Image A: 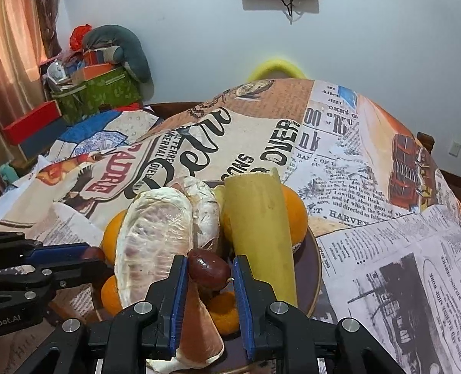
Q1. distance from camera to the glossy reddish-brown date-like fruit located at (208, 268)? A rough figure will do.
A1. 114 mm

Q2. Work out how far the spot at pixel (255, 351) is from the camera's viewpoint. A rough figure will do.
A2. 61 mm

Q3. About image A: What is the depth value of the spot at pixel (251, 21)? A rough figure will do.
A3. 1103 mm

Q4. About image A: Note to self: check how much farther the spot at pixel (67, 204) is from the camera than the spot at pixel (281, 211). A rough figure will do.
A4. 123 mm

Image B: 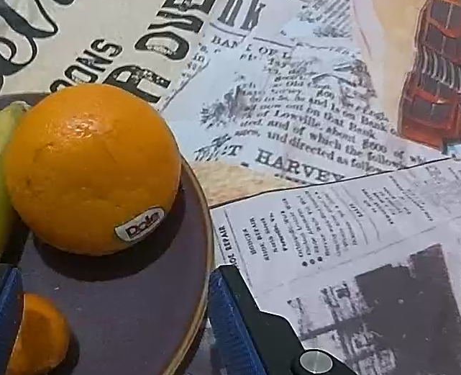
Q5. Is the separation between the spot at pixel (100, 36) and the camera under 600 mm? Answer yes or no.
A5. Yes

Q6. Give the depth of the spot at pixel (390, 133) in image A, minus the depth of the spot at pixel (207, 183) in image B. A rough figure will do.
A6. 195 mm

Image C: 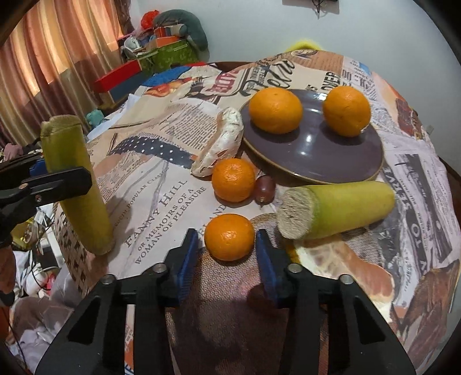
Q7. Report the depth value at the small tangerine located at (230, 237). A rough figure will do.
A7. 106 mm

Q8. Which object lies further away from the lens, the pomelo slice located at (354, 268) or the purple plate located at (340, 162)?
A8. The purple plate

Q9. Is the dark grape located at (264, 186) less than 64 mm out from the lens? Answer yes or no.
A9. No

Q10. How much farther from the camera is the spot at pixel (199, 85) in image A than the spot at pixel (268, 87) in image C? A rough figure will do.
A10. 1161 mm

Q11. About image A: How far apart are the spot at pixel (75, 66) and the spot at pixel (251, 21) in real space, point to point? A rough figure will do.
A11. 1226 mm

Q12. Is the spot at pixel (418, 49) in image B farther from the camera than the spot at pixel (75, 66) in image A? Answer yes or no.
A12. No

